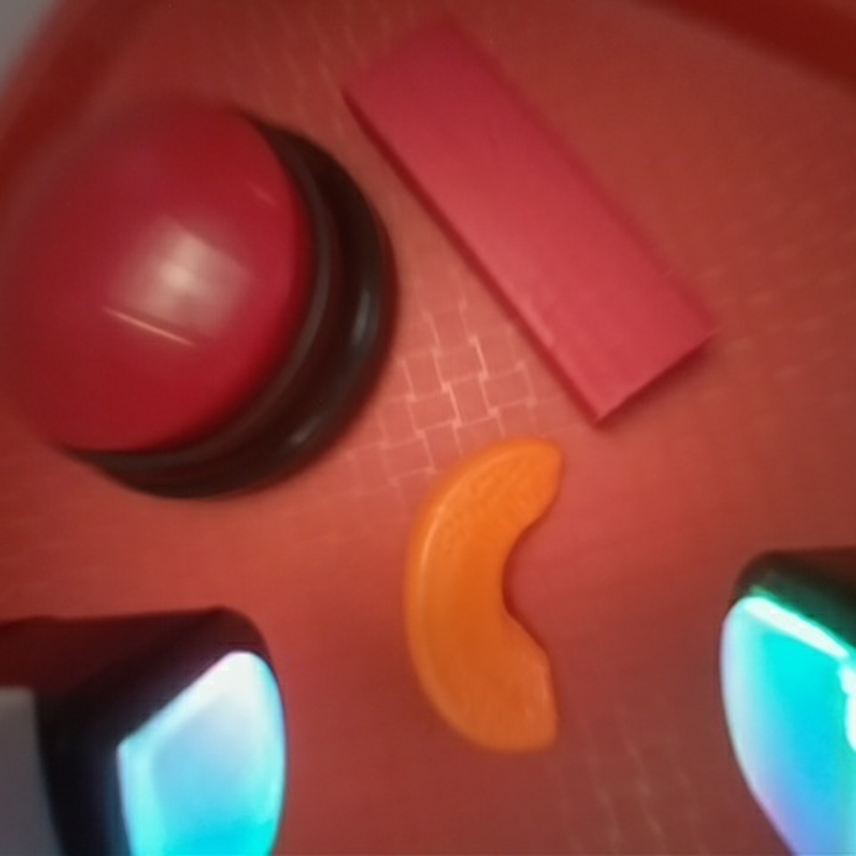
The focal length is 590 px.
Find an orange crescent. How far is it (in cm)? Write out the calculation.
Pixel: (477, 596)
Edge pixels: (478, 744), (485, 448)
Size in the image = √((485 − 478)² + (744 − 448)²) = 296 px
True size ≈ 5.8 cm
Depth = focal length × true size ÷ size in the image = 590 × 5.8 ÷ 296 = 11.6 cm
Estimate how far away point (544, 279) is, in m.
0.115
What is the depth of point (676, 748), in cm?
11.7
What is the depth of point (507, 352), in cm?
12.8
